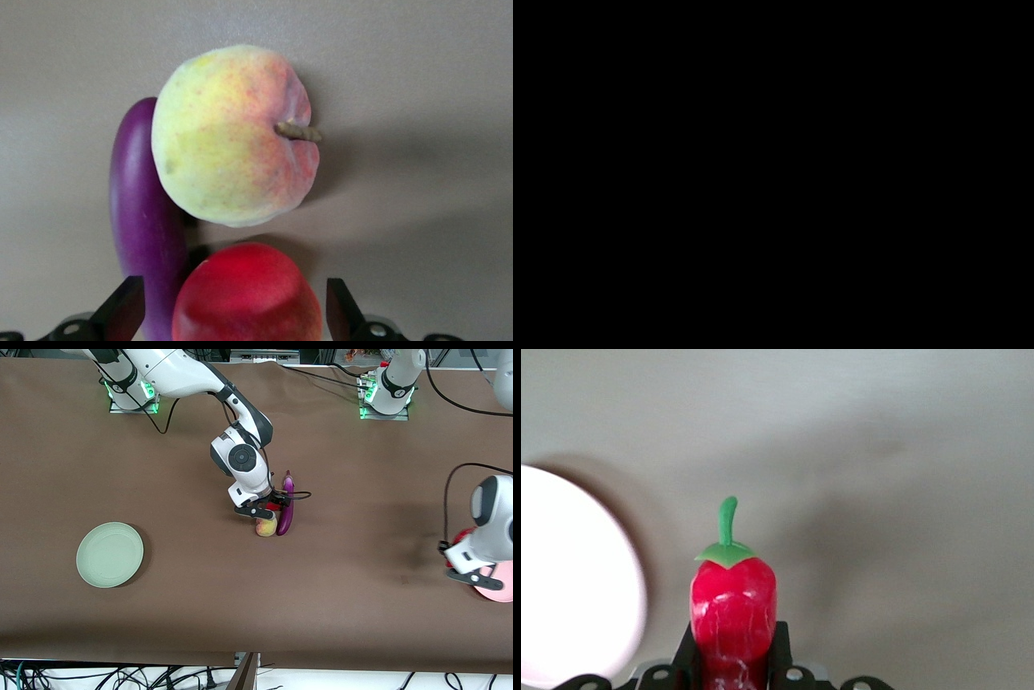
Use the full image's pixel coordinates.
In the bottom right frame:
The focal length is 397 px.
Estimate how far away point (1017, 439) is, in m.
0.262
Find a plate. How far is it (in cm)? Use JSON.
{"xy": [529, 572], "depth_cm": 34.2}
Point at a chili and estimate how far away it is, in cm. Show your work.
Pixel: (733, 602)
Opposite edges: (690, 616), (776, 616)
Size in the image = 776 - 690 = 86 px
Actual size ≈ 3.0 cm
Depth = focal length * actual size / size in the image = 397 * 3.0 / 86 = 13.8 cm
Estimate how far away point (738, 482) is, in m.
0.302
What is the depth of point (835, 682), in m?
0.327
